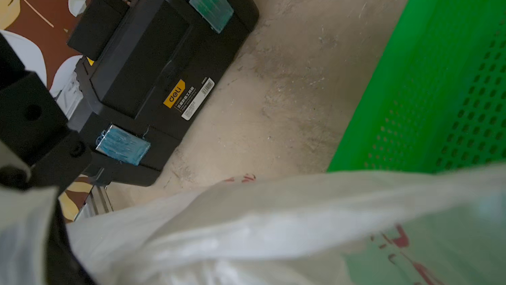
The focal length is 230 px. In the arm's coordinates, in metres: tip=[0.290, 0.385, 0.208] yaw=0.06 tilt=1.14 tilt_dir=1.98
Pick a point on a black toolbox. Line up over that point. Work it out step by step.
Black toolbox: at (159, 38)
Spot straight below the gripper: (221, 246)
Offset right in the image ≈ -0.148 m
Offset up in the image ≈ 0.266 m
Image right, in the arm's axes = (cos(yaw), sin(yaw)) = (cos(0.06), sin(0.06)) = (0.998, 0.060)
Image up, in the arm's axes = (-sin(yaw), cos(yaw)) = (-0.060, 0.998)
Move = offset right × image right + offset up × image up = -0.148 × (0.998, 0.060) + 0.266 × (-0.060, 0.998) = (-0.164, 0.257) m
Target = tip + move = (0.290, 0.385) + (-0.164, 0.257) = (0.126, 0.642) m
Distance to move = √((-0.164)² + 0.257²) = 0.305 m
Lined up before moving (within 0.02 m)? 0.305 ≥ 0.02, so no
